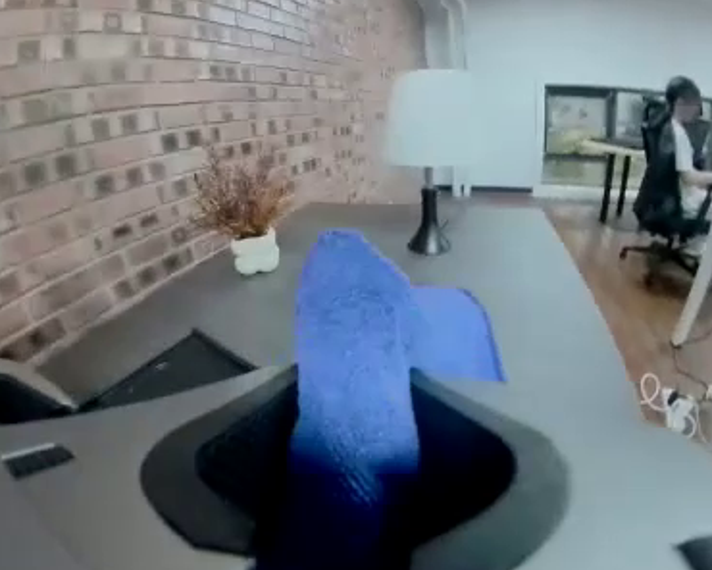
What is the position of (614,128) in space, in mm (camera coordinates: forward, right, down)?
(2308, 2949, -1592)

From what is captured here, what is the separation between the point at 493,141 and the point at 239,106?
2952 millimetres

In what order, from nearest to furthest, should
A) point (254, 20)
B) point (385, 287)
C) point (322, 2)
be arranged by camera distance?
point (385, 287) → point (254, 20) → point (322, 2)

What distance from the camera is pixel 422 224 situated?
60.4 centimetres

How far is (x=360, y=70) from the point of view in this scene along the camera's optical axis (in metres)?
1.379

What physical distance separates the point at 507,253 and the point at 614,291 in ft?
4.950

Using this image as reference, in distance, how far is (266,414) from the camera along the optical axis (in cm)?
8.3

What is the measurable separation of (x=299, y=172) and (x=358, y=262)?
1107 millimetres

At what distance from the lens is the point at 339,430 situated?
3.50 inches

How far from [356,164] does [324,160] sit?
1.154 feet

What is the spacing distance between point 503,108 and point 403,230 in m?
2.915

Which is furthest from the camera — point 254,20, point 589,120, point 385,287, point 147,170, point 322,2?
point 589,120

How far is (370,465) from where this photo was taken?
86 millimetres

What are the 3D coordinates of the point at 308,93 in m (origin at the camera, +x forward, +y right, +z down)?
(1.036, -0.200, -0.795)

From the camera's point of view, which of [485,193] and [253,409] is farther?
[485,193]

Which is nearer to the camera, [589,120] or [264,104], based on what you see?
[264,104]

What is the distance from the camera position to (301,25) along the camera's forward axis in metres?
0.880

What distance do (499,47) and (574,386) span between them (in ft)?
11.328

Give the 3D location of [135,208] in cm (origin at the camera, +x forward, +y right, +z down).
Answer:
(56.6, -51.9, -15.8)

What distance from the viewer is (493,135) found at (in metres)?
2.744

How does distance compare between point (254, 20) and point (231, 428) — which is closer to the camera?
point (231, 428)

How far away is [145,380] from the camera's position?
0.259 metres

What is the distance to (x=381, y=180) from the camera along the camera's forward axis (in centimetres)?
189.3
